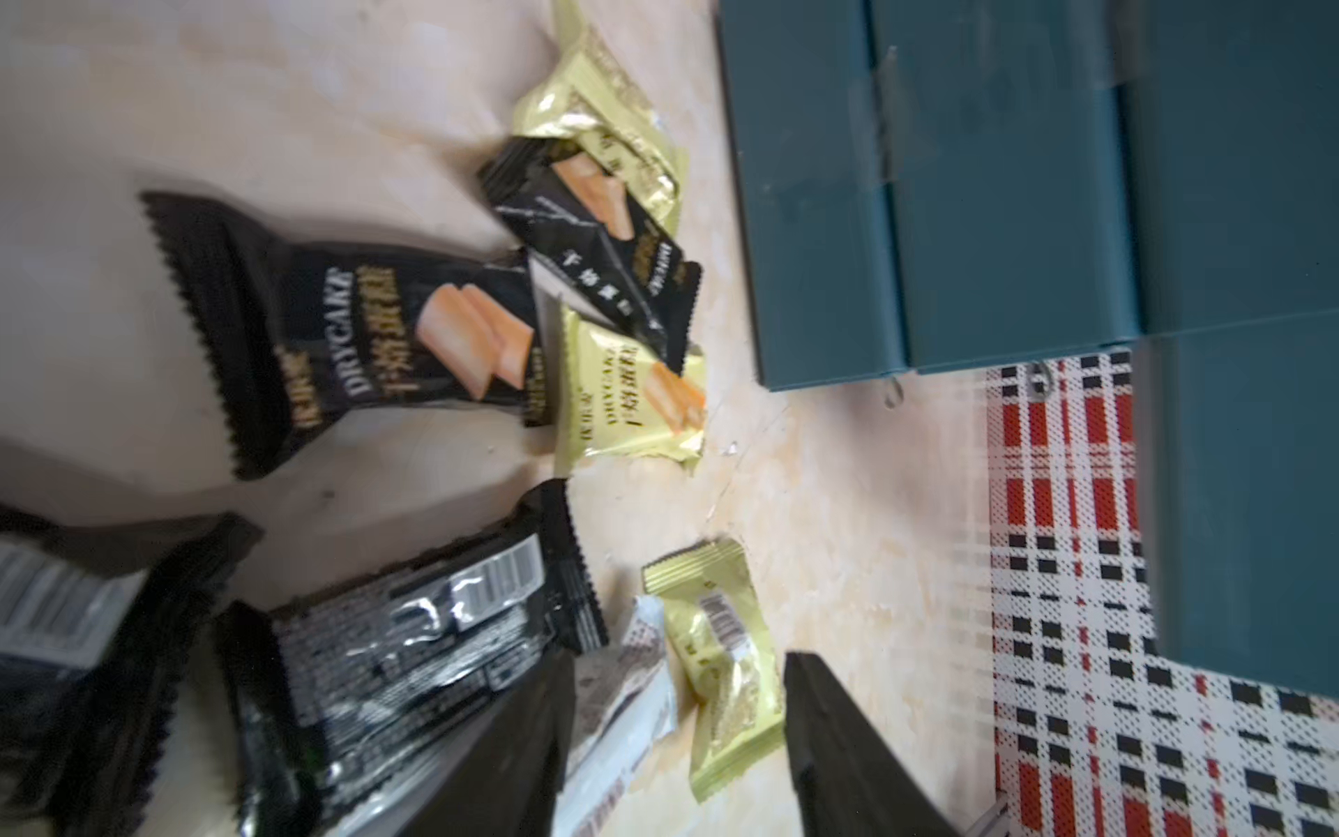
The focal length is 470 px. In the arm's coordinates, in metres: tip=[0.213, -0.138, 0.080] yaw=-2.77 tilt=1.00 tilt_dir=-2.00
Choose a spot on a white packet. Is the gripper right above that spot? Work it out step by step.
White packet: pixel (615, 717)
Where the gripper would land: (523, 625)
Error right in the image ≈ 0.024 m
Error up in the image ≈ -0.027 m
Image right, in the arm's axes = (cos(yaw), sin(yaw)) = (cos(-2.77), sin(-2.77)) = (-0.932, -0.363)
Image up, in the arm's axes = (-sin(yaw), cos(yaw)) = (0.363, -0.932)
Move = error right × image right + error up × image up = 0.024 × (-0.932, -0.363) + (-0.027) × (0.363, -0.932) = (-0.032, 0.016) m
Goal = tip + move = (0.213, -0.138) + (-0.032, 0.016) = (0.181, -0.122) m
Length of the move = √((-0.032)² + 0.016²) = 0.036 m
Lined up (within 0.02 m)? 0.036 ≥ 0.02, so no
